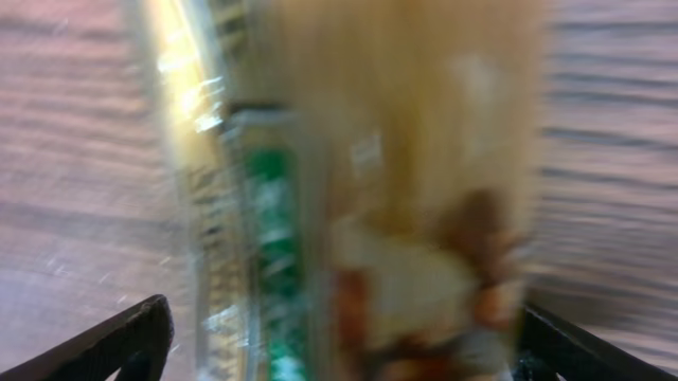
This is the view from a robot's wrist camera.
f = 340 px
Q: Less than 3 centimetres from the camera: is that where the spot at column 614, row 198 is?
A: Nope.
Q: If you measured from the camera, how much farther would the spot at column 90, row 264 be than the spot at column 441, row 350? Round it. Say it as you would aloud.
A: Three centimetres.
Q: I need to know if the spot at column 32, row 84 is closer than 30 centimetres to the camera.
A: Yep.
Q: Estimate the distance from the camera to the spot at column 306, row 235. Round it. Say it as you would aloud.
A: Nine centimetres.
